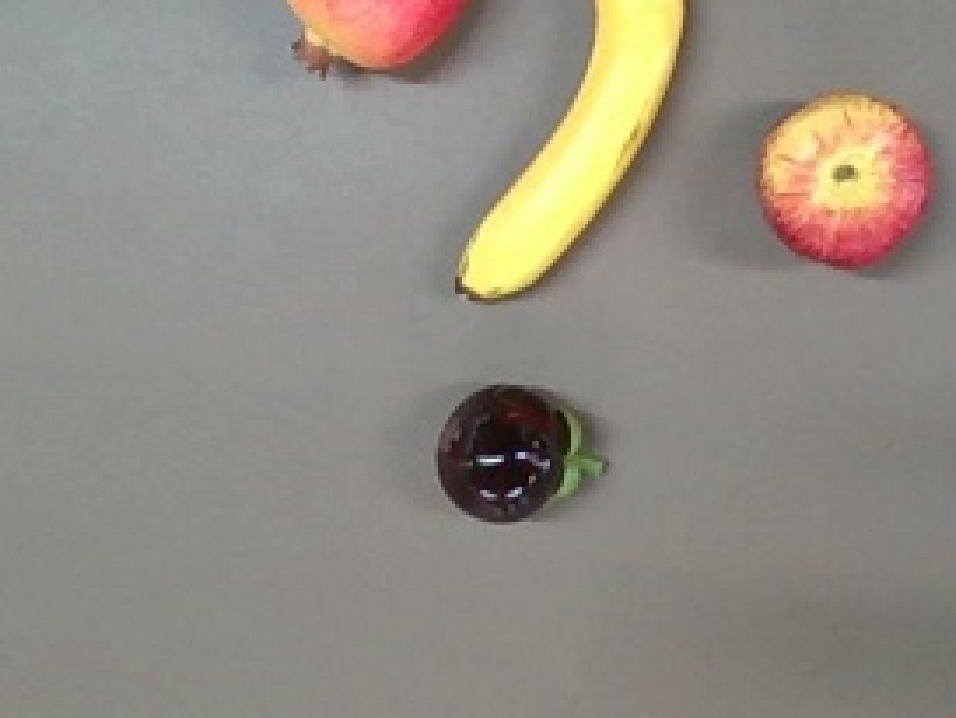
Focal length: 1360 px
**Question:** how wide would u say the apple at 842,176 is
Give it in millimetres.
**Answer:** About 69 millimetres.

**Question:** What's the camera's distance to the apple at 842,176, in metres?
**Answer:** About 0.546 metres.

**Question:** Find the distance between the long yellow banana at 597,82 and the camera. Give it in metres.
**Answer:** About 0.575 metres.

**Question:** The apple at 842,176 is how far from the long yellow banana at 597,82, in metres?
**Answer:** About 0.112 metres.

